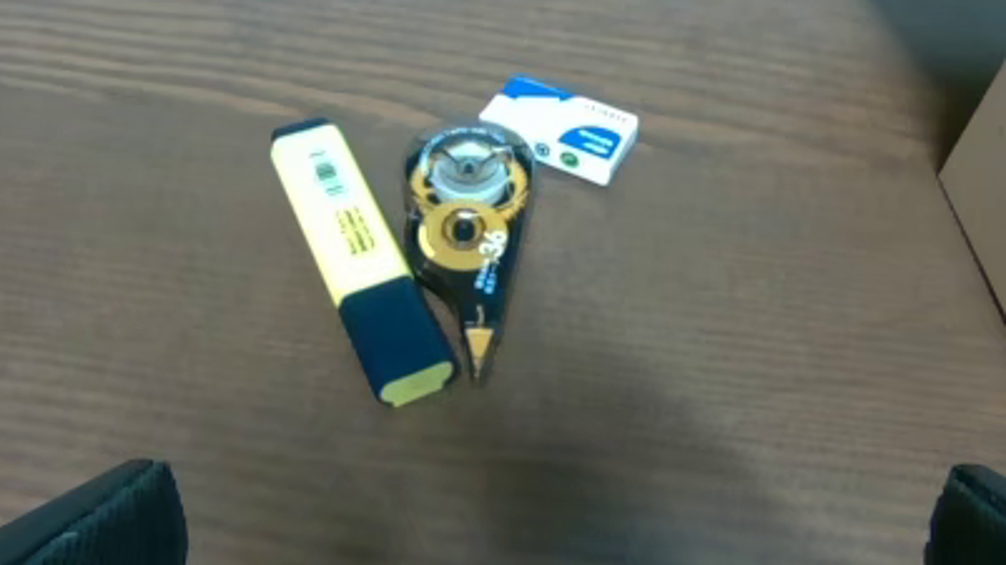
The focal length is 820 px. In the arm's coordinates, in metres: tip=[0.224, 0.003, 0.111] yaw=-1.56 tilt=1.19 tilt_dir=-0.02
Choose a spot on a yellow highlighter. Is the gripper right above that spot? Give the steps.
Yellow highlighter: pixel (402, 347)
Spot straight below the gripper: below the image
Error right in the image ≈ -0.032 m
Error up in the image ≈ 0.091 m
Image right, in the arm's axes = (cos(yaw), sin(yaw)) = (cos(-1.56), sin(-1.56)) = (0.011, -1.000)
Image up, in the arm's axes = (-sin(yaw), cos(yaw)) = (1.000, 0.011)
Move = error right * image right + error up * image up = -0.032 * (0.011, -1.000) + 0.091 * (1.000, 0.011) = (0.091, 0.033) m
Target = tip + move = (0.224, 0.003) + (0.091, 0.033) = (0.315, 0.036) m
Distance to move = sqrt(0.091^2 + 0.033^2) = 0.097 m
Lined up (within 0.02 m)? 0.097 >= 0.02, so no
